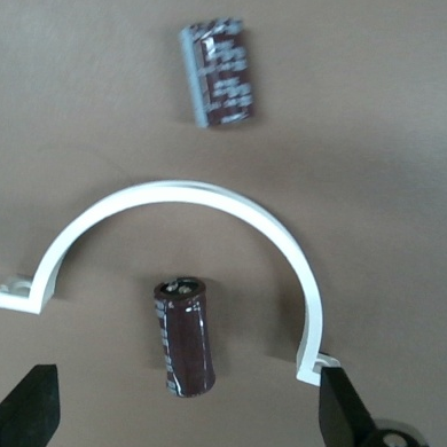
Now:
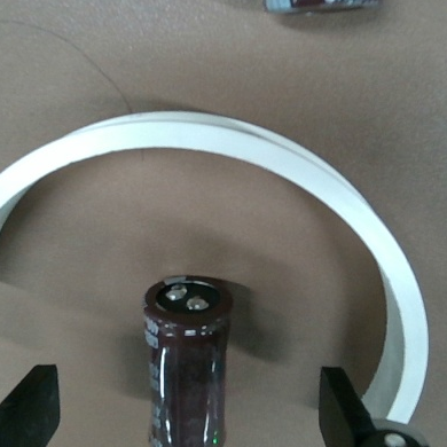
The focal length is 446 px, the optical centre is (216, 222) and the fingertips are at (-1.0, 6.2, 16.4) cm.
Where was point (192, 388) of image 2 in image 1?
[188, 341]
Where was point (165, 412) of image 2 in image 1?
[174, 359]
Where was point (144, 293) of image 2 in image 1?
[153, 289]
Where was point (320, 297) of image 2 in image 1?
[261, 282]
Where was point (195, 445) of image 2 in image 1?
[195, 379]
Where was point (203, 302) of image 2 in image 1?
[188, 288]
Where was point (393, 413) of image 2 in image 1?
[308, 344]
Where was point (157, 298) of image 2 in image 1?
[161, 290]
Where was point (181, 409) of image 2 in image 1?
[184, 356]
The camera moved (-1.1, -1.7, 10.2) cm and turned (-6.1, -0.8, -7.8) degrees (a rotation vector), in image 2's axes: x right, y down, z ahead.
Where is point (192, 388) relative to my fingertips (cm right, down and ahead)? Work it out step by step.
Match in image 1: (188, 341)
Lens distortion: small
Corrected for the turn = (188, 341) rotated by (6.1, 0.8, 7.8) degrees = (182, 287)
Parallax in y = 287 - 388 = -101 px
Pixels from centre = 287 - 222 = 65 px
Depth = (focal length * move down - pixels from centre * move ahead) / parallax = (446 * (-1.7) - 65 * 10.2) / (-101) = (-758.2 - 663) / (-101) = -1421.2 / (-101) = 14.1 cm
Right of the camera = (x - centre x) * depth / focal length = (192 - 216) * 14.1 / 446 = -0.8 cm
Down from the camera = (y - centre y) * depth / focal length = (388 - 222) * 14.1 / 446 = 5.2 cm
Offset = (right, down, depth) - fingertips = (-0.8, 5.2, 14.1) - (-1.0, 6.2, 16.4) = (0.2, -1.0, -2.3) cm
Between the fingers? maybe
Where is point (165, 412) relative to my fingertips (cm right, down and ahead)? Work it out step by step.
Match in image 1: (174, 359)
Lens distortion: small
Corrected for the turn = (174, 359) rotated by (6.1, 0.8, 7.8) degrees = (167, 302)
Parallax in y = 302 - 412 = -110 px
Pixels from centre = 302 - 222 = 80 px
Depth = (focal length * move down - pixels from centre * move ahead) / parallax = (446 * (-1.7) - 80 * 10.2) / (-110) = (-758.2 - 816) / (-110) = -1574.2 / (-110) = 14.3 cm
Right of the camera = (x - centre x) * depth / focal length = (165 - 216) * 14.3 / 446 = -1.6 cm
Down from the camera = (y - centre y) * depth / focal length = (412 - 222) * 14.3 / 446 = 6.1 cm
Offset = (right, down, depth) - fingertips = (-1.6, 6.1, 14.3) - (-1.0, 6.2, 16.4) = (-0.6, -0.1, -2.1) cm
Between the fingers? yes
